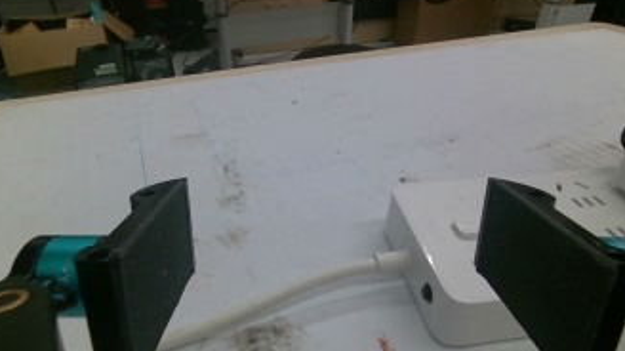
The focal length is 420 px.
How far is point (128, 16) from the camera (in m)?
2.484
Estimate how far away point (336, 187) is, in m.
0.285
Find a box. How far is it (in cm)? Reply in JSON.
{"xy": [446, 6], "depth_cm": 245.9}
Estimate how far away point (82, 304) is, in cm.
7.3
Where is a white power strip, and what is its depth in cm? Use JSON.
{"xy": [435, 208], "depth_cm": 21.7}
